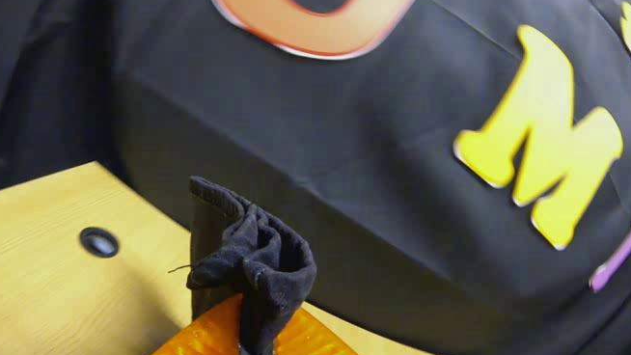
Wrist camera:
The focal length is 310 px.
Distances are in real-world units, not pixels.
Operator: What is the Euclidean distance between point column 480, row 313 and point column 253, row 193? Roughly is fine. Reply in plain English.
Robot: I'd say 51cm.
Operator: What's the depth to point column 375, row 314? Roughly is fine. Reply in plain English.
Robot: I'd say 51cm.
Operator: Depth estimate for point column 324, row 272, please. Roughly is fine. Reply in plain English.
Robot: That's 48cm.
Operator: I'd like the distance from the camera to point column 177, row 309. Roughly is fine. Reply in plain English.
Robot: Its depth is about 31cm.
Operator: How long would a straight line from point column 324, row 272 to point column 375, row 314 be? Roughly is fine. Reply in plain English.
Robot: Somewhere around 15cm.
Operator: Give me the range from the camera to point column 480, row 313. Roughly is fine. Reply in plain English.
Robot: The depth is 49cm.
